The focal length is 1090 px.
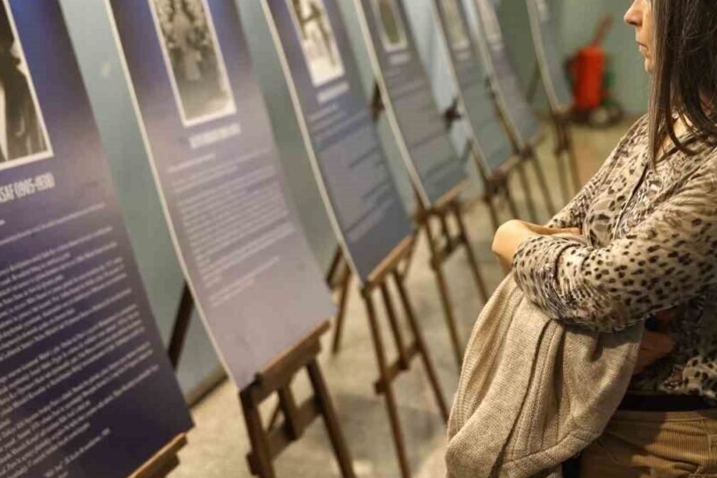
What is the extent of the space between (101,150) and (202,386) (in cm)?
193

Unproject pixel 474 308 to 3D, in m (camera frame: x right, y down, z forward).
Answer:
(0.53, 0.32, 5.04)

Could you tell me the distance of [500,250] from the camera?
1.59 meters

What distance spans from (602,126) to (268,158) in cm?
617

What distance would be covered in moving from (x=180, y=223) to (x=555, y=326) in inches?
40.8

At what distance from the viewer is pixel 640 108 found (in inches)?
308

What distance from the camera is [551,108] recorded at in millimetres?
6294

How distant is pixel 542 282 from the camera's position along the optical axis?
1466 mm

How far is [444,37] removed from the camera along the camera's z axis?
180 inches

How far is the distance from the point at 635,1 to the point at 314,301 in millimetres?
1384

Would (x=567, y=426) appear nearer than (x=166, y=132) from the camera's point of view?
Yes

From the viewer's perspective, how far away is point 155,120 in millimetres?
2283

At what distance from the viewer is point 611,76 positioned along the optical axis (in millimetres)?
8391

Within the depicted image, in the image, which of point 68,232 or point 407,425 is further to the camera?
point 407,425

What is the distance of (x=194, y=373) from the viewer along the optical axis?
3.81m

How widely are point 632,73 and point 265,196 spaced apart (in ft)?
20.0

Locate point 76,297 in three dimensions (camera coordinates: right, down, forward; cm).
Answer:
(-49, 10, 188)

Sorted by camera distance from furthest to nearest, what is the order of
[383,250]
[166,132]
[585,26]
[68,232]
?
[585,26]
[383,250]
[166,132]
[68,232]

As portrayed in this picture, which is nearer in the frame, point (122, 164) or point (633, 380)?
point (633, 380)

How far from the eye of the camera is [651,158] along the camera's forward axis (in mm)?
1466

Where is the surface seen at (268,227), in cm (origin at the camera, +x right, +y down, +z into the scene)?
(-21, -3, 259)

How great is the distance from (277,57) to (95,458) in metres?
2.62

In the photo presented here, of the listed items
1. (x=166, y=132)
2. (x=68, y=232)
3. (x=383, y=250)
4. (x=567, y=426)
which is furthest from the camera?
(x=383, y=250)
